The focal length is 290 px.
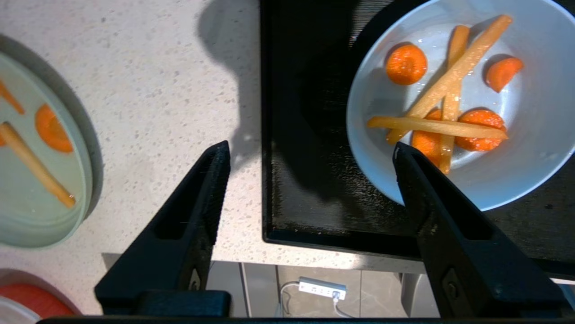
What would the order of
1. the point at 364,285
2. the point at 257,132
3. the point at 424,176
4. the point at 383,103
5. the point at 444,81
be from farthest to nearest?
1. the point at 364,285
2. the point at 257,132
3. the point at 383,103
4. the point at 444,81
5. the point at 424,176

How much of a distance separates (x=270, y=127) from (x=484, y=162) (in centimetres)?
14.9

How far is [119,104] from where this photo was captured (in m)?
0.25

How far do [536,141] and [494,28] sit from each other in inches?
2.76

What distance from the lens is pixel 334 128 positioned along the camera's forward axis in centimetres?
22.0

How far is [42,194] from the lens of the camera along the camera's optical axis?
28.7cm

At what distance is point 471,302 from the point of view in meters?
0.07

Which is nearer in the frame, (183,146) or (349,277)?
(183,146)

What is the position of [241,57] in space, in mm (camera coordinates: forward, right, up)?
(217, -35, 81)

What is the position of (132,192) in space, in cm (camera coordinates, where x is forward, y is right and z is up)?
(27.8, -14.9, -2.4)

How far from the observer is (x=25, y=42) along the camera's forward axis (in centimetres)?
24.0

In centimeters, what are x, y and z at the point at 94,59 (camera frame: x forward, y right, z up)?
(23.6, -15.8, 8.8)

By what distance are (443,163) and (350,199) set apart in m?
0.07

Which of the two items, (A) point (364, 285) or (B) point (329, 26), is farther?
(A) point (364, 285)

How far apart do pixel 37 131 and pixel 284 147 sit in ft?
0.74

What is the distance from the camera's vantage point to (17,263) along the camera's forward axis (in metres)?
0.34

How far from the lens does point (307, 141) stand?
0.742 feet

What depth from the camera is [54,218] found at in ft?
0.97

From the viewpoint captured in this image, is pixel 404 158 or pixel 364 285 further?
pixel 364 285

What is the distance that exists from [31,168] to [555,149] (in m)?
0.41

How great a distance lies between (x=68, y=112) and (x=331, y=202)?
24.4cm

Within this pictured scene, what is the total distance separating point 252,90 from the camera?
22.4cm

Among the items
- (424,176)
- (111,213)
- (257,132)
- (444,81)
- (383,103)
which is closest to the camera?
(424,176)
